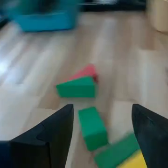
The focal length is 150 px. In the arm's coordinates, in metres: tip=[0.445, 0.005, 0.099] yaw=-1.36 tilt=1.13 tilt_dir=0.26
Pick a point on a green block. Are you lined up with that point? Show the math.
Green block: at (91, 127)
Going straight down, the gripper lands at: (107, 158)
Error right in the picture ≈ -0.018 m
Error up in the picture ≈ 0.038 m
Picture right, in the arm's axes = (cos(yaw), sin(yaw)) = (cos(-1.36), sin(-1.36)) = (0.209, -0.978)
Picture up, in the arm's axes = (-sin(yaw), cos(yaw)) = (0.978, 0.209)
Move = error right × picture right + error up × picture up = -0.018 × (0.209, -0.978) + 0.038 × (0.978, 0.209) = (0.033, 0.026) m
New position = tip + move = (0.445, 0.005) + (0.033, 0.026) = (0.478, 0.031) m
Distance to move = √(0.033² + 0.026²) = 0.042 m
Lined up (within 0.02 m)? 0.042 ≥ 0.02, so no
